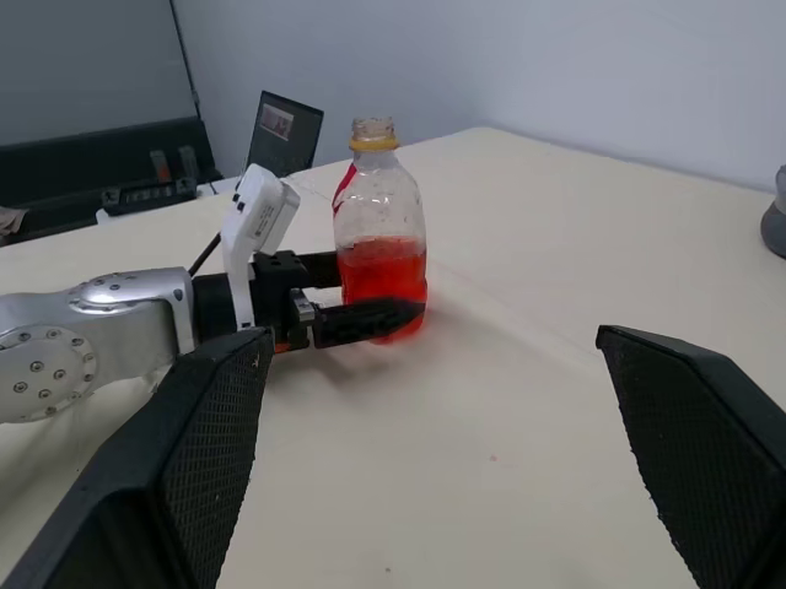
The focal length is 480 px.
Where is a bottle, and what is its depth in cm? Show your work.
Position in the image: (377, 209)
Edge pixels: (375, 120), (382, 296)
Size in pixels = √((382 - 375)² + (296 - 120)²) = 176 px
True size ≈ 11.2 cm
Distance from the camera = focal length × true size / size in pixels = 480 × 11.2 / 176 = 30.5 cm
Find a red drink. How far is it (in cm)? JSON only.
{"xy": [383, 266], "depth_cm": 31.2}
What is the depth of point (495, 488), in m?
0.24
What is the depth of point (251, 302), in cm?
27.4
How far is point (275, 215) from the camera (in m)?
0.26
